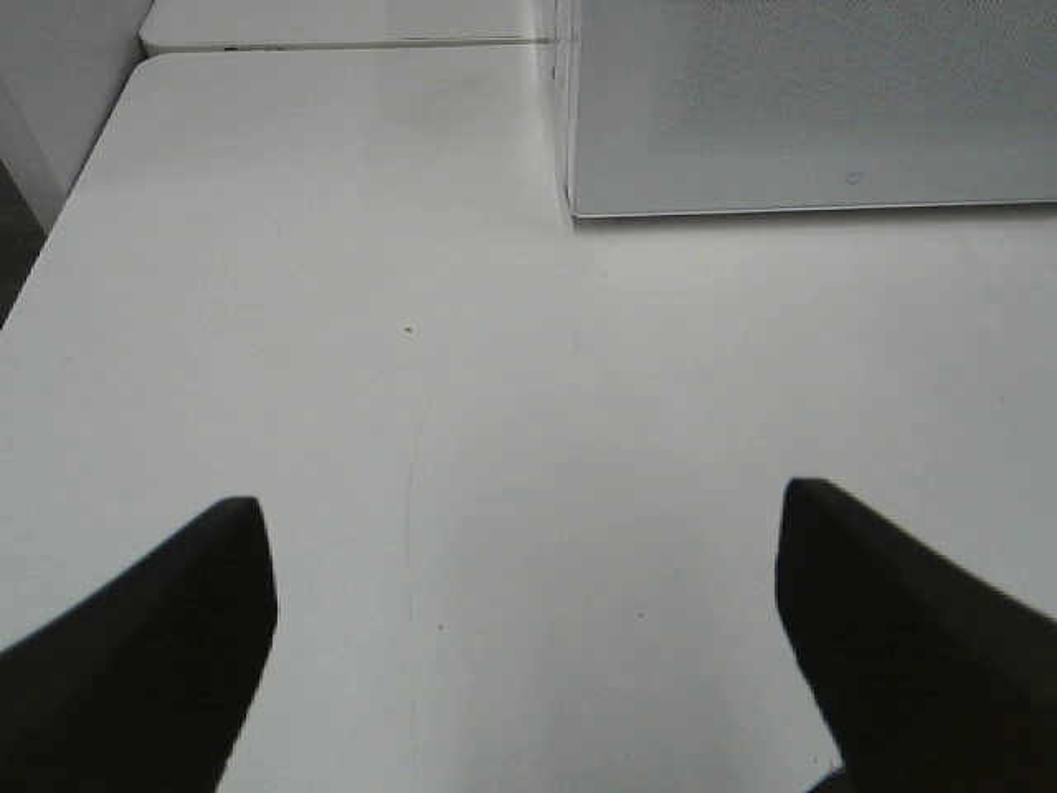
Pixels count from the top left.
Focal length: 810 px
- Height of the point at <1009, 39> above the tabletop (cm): 13.0
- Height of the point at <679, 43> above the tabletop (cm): 13.4
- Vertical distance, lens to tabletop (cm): 35.8
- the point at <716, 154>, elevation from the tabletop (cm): 6.1
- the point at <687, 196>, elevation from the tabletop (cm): 3.0
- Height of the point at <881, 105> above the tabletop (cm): 9.1
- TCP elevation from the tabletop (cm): 24.5
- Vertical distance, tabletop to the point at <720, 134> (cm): 7.6
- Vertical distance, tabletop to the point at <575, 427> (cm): 0.0
